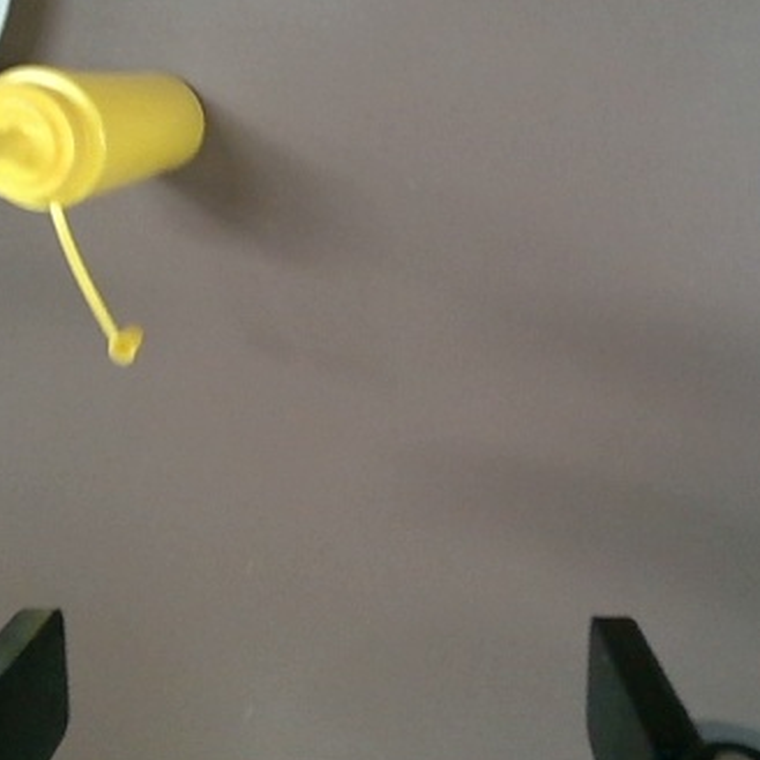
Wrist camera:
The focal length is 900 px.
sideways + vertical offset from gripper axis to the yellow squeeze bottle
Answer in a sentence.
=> Lining up the fingers on the yellow squeeze bottle means moving them 9.8 cm left and 10.1 cm up.
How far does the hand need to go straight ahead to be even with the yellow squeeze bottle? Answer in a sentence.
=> Depth-wise, along the approach, the yellow squeeze bottle lies in front of the fingers by 13.7 cm.
